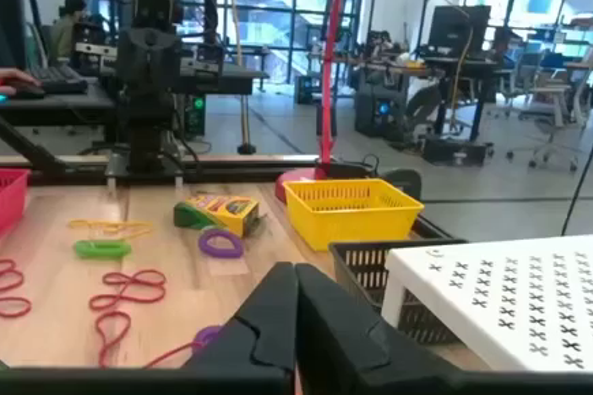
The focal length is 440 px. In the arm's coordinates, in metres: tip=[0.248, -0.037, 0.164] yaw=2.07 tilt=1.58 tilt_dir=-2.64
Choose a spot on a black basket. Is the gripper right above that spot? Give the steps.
Black basket: at (360, 256)
Spot straight below the gripper: below the picture
Gap right in the picture ≈ 0.099 m
Gap up in the picture ≈ 0.306 m
Picture right, in the arm's axes = (cos(yaw), sin(yaw)) = (cos(2.07), sin(2.07)) = (-0.479, 0.878)
Picture up, in the arm's axes = (-sin(yaw), cos(yaw)) = (-0.878, -0.479)
Move = gap right × picture right + gap up × picture up = 0.099 × (-0.479, 0.878) + 0.306 × (-0.878, -0.479) = (-0.316, -0.060) m
New position = tip + move = (0.248, -0.037) + (-0.316, -0.060) = (-0.068, -0.097) m
Length of the move = √((-0.316)² + (-0.060)²) = 0.322 m
Lined up (within 0.02 m)? 0.322 ≥ 0.02, so no
